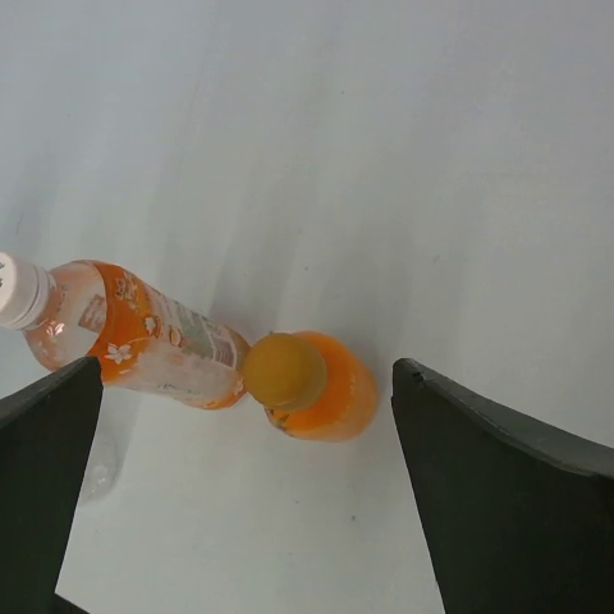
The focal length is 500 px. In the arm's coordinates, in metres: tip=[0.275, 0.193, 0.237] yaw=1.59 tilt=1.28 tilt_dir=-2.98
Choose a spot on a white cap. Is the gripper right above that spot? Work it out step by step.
White cap: pixel (8, 288)
Going straight down, the gripper lands at: (388, 440)
Gap right in the image ≈ -0.103 m
Gap up in the image ≈ 0.043 m
Image right, in the arm's axes = (cos(yaw), sin(yaw)) = (cos(1.59), sin(1.59)) = (-0.019, 1.000)
Image up, in the arm's axes = (-sin(yaw), cos(yaw)) = (-1.000, -0.019)
Move = gap right · image right + gap up · image up = -0.103 · (-0.019, 1.000) + 0.043 · (-1.000, -0.019) = (-0.041, -0.104) m
Goal = tip + move = (0.275, 0.193) + (-0.041, -0.104) = (0.234, 0.089) m
Length of the move = √((-0.041)² + (-0.104)²) = 0.112 m
Lined up (within 0.02 m)? 0.112 ≥ 0.02, so no
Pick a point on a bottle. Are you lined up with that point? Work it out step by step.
Bottle: pixel (317, 393)
Going straight down, the gripper lands at: (388, 440)
Gap right in the image ≈ -0.015 m
Gap up in the image ≈ 0.014 m
Image right, in the arm's axes = (cos(yaw), sin(yaw)) = (cos(1.59), sin(1.59)) = (-0.019, 1.000)
Image up, in the arm's axes = (-sin(yaw), cos(yaw)) = (-1.000, -0.019)
Move = gap right · image right + gap up · image up = -0.015 · (-0.019, 1.000) + 0.014 · (-1.000, -0.019) = (-0.014, -0.015) m
Goal = tip + move = (0.275, 0.193) + (-0.014, -0.015) = (0.261, 0.178) m
Length of the move = √((-0.014)² + (-0.015)²) = 0.021 m
Lined up (within 0.02 m)? 0.021 ≥ 0.02, so no
